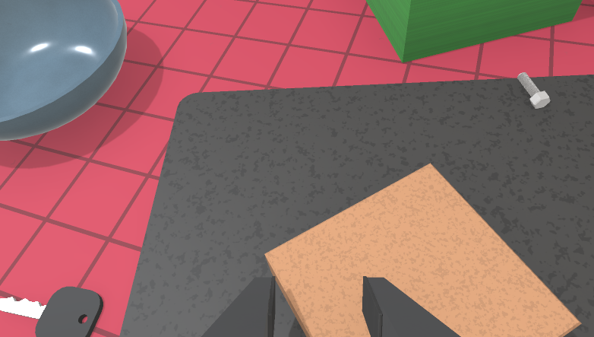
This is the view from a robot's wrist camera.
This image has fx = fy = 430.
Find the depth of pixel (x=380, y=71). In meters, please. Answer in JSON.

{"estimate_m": 0.257}

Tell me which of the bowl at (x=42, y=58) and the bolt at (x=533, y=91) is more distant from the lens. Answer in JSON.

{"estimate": "bowl"}

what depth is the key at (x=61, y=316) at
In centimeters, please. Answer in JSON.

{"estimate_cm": 18.6}

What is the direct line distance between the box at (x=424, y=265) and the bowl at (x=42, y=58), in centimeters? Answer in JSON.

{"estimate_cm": 27.4}

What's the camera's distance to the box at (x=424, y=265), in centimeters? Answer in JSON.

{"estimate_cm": 16.3}

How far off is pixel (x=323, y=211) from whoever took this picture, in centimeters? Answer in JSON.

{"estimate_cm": 20.5}

